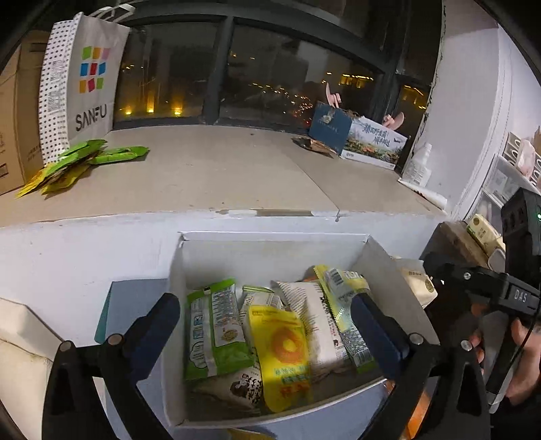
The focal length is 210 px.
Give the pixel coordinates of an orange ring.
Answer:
(284, 352)

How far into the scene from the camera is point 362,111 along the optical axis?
2.498ft

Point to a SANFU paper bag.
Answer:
[88,85]

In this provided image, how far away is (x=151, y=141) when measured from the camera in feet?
1.435

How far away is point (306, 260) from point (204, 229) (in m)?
0.153

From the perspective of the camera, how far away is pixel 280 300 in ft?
0.892

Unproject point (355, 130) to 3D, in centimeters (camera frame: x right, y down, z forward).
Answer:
(27.7, -32.6, 54.8)

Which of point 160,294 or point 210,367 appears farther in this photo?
point 160,294

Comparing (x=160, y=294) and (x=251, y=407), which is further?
(x=160, y=294)

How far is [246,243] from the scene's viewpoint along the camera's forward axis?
262 millimetres

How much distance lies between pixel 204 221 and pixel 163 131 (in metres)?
0.470

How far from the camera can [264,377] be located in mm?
175

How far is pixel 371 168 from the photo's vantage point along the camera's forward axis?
0.614 meters

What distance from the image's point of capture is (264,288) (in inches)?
11.80

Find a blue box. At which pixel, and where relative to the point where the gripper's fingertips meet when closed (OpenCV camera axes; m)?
(330, 127), offset (0.218, -0.404, 0.495)

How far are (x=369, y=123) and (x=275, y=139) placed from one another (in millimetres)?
314

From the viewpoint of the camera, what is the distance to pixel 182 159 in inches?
14.40

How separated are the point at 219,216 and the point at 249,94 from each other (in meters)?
0.606

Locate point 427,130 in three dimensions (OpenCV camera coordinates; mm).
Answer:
(605, -391, 535)

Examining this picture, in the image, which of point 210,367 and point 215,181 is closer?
point 210,367

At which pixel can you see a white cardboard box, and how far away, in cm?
(271, 239), 26.8 cm
